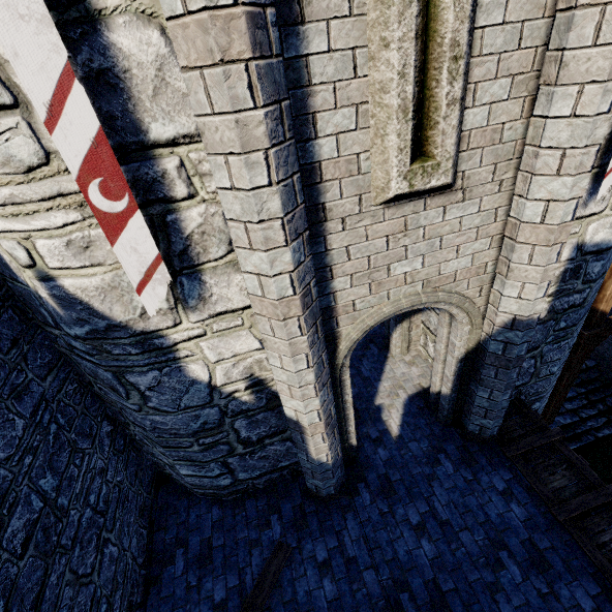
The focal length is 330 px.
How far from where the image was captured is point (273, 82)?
2149 millimetres

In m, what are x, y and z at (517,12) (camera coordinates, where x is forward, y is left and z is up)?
(2.64, -1.73, 2.39)

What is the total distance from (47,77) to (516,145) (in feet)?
12.8

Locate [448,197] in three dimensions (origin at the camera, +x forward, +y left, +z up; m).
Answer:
(3.43, -1.50, 1.14)

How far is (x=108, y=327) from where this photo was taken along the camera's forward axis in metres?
3.40

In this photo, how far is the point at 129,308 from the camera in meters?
3.30

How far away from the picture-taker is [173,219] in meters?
2.93

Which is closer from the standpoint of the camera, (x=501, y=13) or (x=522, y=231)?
(x=501, y=13)

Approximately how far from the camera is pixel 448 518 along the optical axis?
195 inches

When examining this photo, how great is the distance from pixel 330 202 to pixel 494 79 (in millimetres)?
1789

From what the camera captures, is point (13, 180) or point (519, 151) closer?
point (13, 180)

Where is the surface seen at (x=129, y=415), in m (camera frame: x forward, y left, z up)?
(4.66, 2.43, -1.51)

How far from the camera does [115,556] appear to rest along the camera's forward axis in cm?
446

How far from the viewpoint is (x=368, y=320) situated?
4015 mm

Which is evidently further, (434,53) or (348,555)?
(348,555)

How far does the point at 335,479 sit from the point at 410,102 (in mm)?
4958

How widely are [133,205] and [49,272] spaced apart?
1.22 meters

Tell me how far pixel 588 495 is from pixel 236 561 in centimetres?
535

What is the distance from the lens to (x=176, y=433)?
179 inches

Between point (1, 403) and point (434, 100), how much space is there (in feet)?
16.3

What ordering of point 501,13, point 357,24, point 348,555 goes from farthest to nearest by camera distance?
point 348,555 > point 501,13 > point 357,24

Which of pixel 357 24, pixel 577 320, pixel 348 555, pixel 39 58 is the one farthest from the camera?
pixel 577 320

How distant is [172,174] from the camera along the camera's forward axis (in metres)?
2.73
